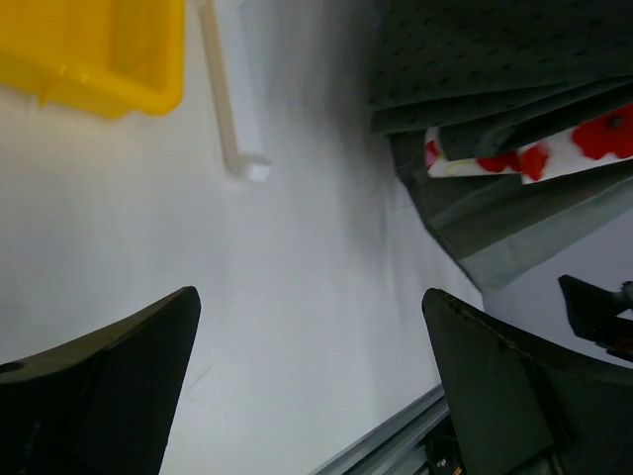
From the camera, how far is the fabric seen at (508, 73)?
a) 28.3 centimeters
b) 59.6 centimeters
c) 125.5 centimeters
d) 13.4 centimeters
a

What is the depth gap between the gripper fingertips and the yellow bin seen at (104, 58), along the approach direction only?
a) 13.4 centimeters
b) 18.9 centimeters
b

How should I move, left or right, to get my gripper in line with the yellow bin seen at (104, 58)?
a) right
b) left
b

How far to the left or right of where the gripper is pointing is the fabric seen at (508, 73)?
a) 14.2 centimeters left
b) 14.2 centimeters right
b

